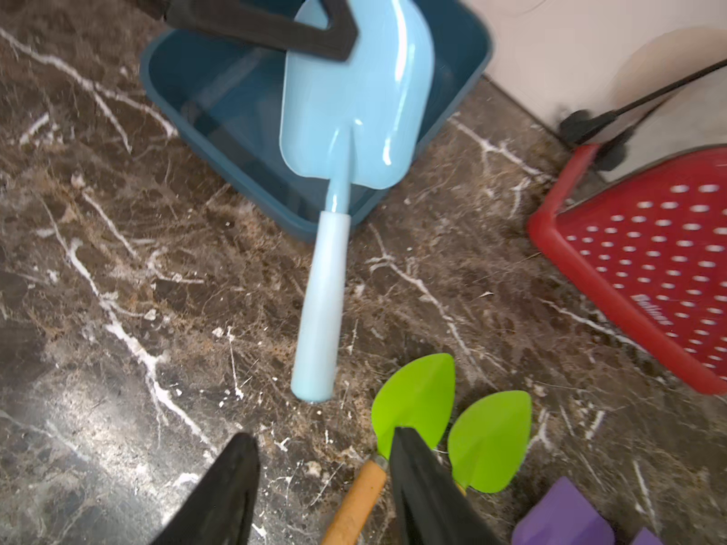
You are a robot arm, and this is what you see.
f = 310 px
The green blade @ [413, 402] is to the right of the end effector, true? (yes/no)
=> yes
In the wrist-mounted camera's picture, how far above or below the tool's aim does the purple shovel @ [564, 521] appear?
=> About 0.23 meters down.
how far till the fingertips are even with the green blade @ [413, 402]
=> Something like 0.15 meters.
What's the depth to the purple shovel @ [564, 521]?
=> 0.28 meters from the camera.
With respect to the gripper, is the purple shovel @ [564, 521] located on the left or on the right?
=> Going by the photo, right.
